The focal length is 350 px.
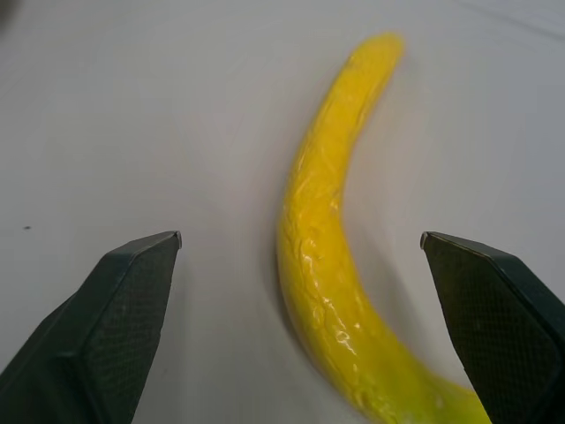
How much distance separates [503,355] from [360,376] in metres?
0.04

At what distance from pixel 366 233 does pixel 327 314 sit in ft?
0.16

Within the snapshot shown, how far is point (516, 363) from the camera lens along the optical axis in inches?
2.50

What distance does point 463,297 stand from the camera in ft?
0.26

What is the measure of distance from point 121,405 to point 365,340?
0.06 metres

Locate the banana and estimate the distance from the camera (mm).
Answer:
(330, 266), 104 mm

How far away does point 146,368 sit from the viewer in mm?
75

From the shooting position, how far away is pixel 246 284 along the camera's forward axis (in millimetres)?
126

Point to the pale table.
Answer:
[133, 105]

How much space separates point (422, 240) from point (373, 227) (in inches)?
1.35

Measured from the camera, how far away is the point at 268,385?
113mm

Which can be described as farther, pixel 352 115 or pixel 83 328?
pixel 352 115

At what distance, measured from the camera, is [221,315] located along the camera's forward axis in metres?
0.12

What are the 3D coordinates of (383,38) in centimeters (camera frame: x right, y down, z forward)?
(4.9, -7.9, 15.7)

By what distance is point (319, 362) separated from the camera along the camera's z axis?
97 millimetres

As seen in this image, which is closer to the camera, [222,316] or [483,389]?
[483,389]

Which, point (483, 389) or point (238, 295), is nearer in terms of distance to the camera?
point (483, 389)

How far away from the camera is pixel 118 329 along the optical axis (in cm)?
6.3

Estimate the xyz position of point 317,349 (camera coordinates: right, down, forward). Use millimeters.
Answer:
(11, 38, 96)
